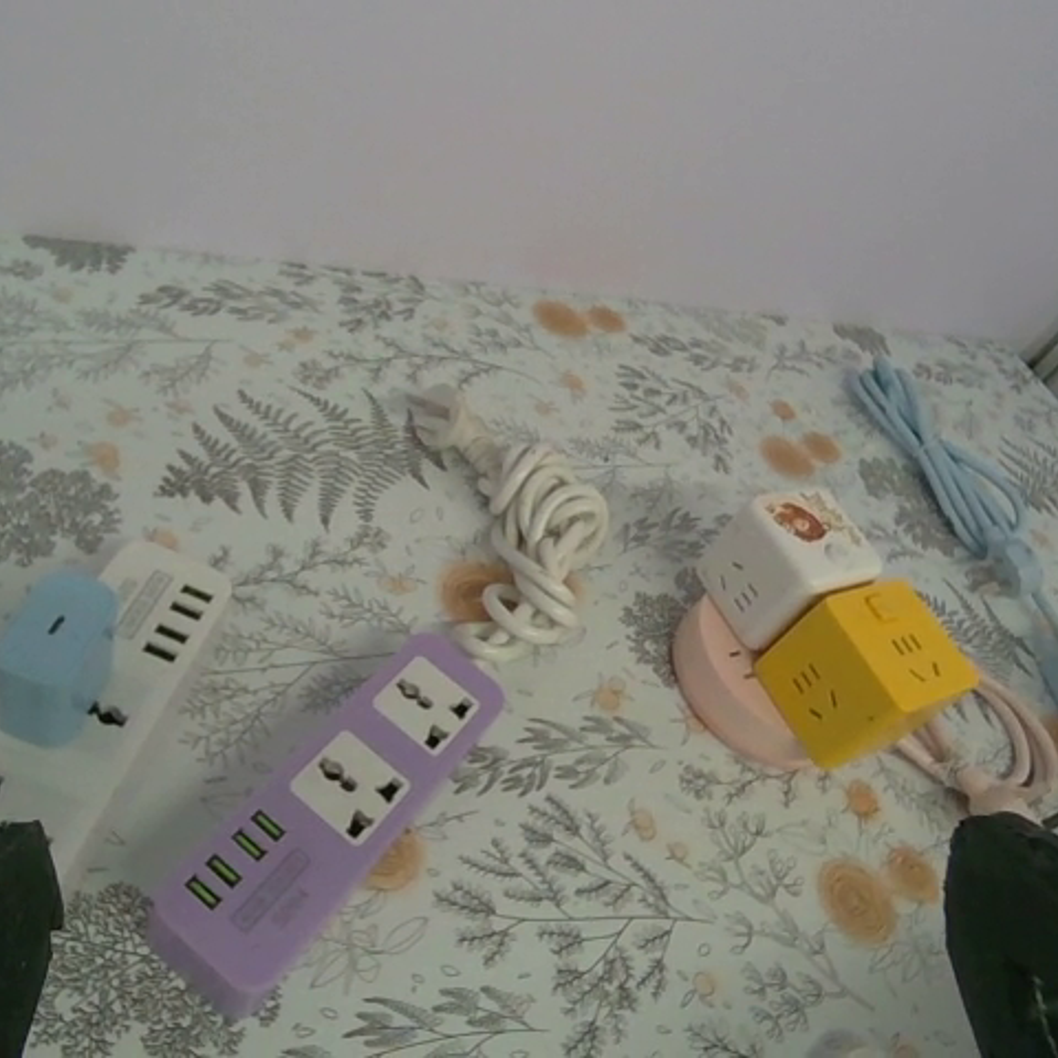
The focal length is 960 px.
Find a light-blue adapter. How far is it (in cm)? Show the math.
Position in the image: (54, 655)
Edge pixels: (18, 737), (91, 576)
Apparent size = √((91 − 18)² + (737 − 576)²) = 177 px
Real size ≈ 5.8 cm
Depth = focal length × real size / apparent size = 960 × 5.8 / 177 = 31.5 cm
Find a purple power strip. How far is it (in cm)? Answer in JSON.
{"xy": [331, 805], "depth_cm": 34.5}
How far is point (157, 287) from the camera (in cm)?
54.3
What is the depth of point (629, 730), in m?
0.450
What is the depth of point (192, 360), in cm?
51.5
